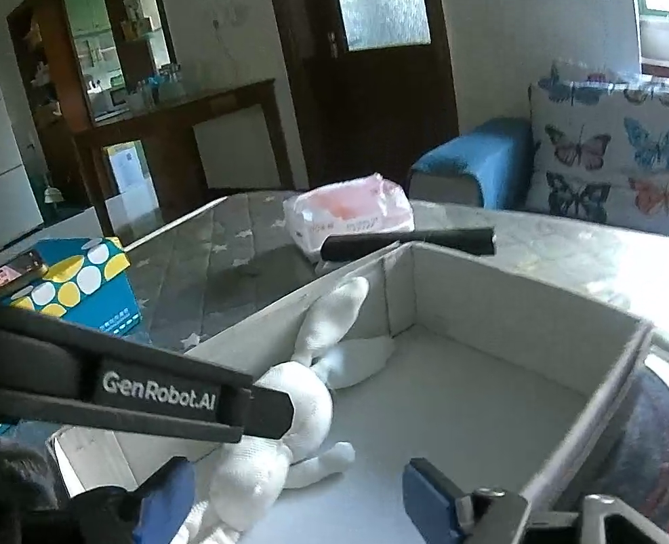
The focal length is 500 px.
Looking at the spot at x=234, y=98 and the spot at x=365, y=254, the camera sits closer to the spot at x=365, y=254.
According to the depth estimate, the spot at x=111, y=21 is 3.05 m from the camera.
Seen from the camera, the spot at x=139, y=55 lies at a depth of 3.12 m.
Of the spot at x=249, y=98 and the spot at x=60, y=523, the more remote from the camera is the spot at x=249, y=98.
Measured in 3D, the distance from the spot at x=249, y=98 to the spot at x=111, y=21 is 1.61 m.
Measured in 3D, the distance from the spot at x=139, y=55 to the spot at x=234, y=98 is 1.32 m.
